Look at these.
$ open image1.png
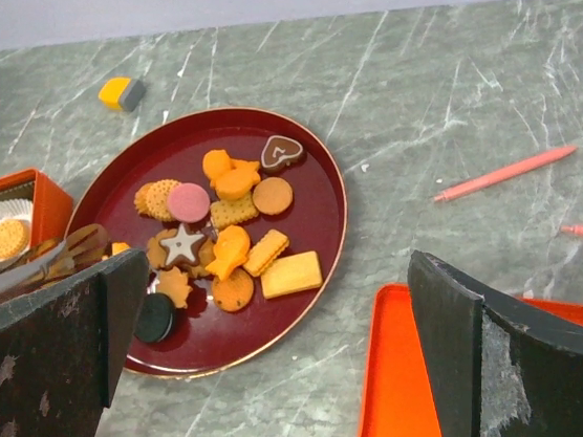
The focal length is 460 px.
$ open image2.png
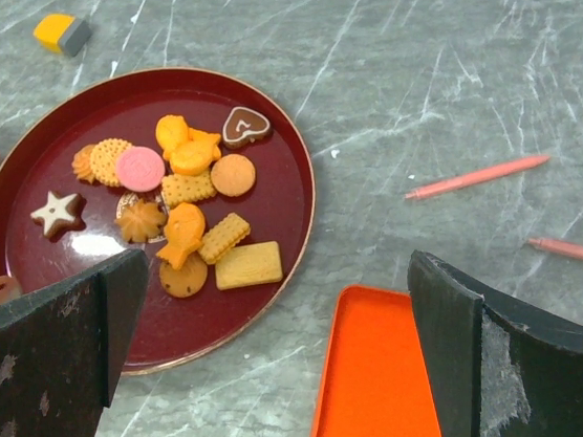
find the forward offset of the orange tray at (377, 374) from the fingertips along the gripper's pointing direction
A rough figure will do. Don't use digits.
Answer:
Four centimetres.
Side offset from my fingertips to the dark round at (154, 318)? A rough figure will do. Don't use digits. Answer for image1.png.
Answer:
Left: twelve centimetres.
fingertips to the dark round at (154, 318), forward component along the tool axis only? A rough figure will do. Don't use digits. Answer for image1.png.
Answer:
Eleven centimetres.
